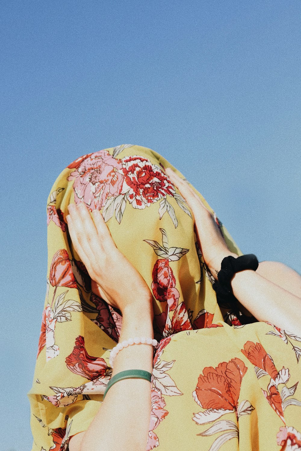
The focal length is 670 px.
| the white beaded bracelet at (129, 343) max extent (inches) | 2.5 |
